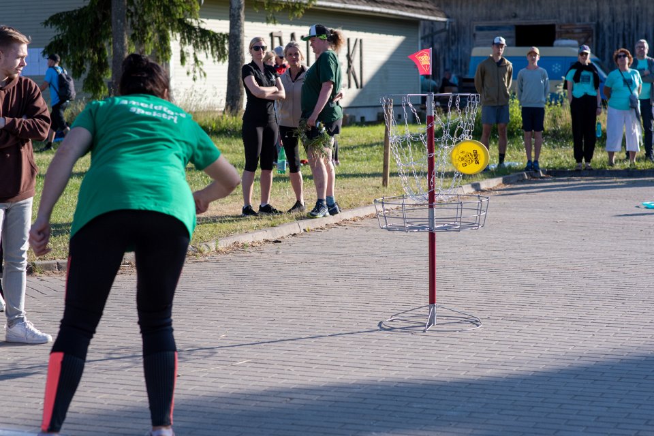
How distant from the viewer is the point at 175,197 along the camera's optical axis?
4062 mm

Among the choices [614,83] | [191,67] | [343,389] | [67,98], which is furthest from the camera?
[191,67]

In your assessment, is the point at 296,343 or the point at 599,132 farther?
the point at 599,132

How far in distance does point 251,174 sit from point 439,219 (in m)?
5.31

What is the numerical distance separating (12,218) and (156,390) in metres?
2.57

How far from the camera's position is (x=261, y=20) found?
1195 inches

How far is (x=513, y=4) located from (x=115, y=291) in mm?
34981

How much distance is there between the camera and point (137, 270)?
411 centimetres

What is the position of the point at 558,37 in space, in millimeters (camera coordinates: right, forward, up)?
(9684, 39562, 7573)

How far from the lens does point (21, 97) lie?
6.29 metres

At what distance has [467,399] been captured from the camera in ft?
16.2

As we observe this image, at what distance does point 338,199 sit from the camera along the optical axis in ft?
43.2

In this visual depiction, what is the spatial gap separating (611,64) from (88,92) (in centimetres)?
2339

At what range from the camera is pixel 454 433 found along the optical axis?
14.5ft

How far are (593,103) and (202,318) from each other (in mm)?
11593

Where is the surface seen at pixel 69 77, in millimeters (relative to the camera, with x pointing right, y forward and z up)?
(-5910, 21656, 3224)

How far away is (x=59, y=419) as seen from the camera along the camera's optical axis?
13.1 ft

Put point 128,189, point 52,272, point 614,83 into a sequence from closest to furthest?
point 128,189
point 52,272
point 614,83

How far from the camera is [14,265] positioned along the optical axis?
6.19m

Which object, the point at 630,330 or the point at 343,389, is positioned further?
the point at 630,330

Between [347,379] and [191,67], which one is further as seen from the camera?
[191,67]

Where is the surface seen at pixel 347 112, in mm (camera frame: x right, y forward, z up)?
(765, 34781, 3874)

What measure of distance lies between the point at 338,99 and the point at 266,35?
775 inches
